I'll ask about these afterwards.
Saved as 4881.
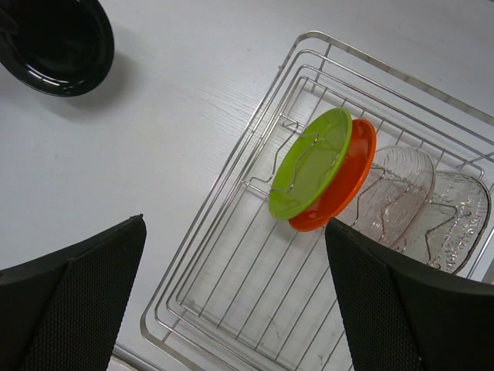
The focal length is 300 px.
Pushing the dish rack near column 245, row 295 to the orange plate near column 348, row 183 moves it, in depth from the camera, closer
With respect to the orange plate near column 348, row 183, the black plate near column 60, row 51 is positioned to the left in the frame.
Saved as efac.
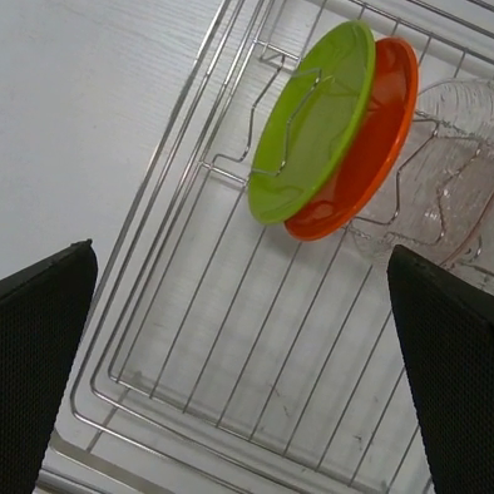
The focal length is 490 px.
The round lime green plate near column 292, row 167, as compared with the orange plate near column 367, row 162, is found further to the left in the image.
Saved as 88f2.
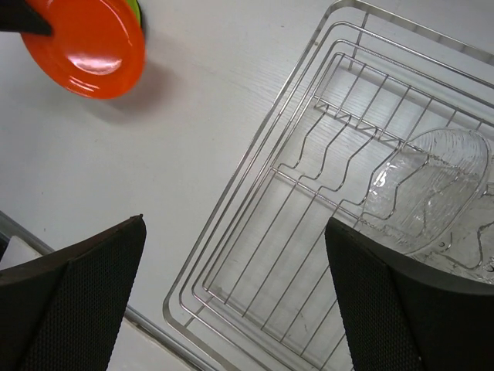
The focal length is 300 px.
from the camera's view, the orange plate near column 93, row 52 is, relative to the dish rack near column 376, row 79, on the left.
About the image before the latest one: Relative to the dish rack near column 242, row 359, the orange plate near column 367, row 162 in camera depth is closer.
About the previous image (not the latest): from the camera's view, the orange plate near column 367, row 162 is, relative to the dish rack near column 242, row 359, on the right.
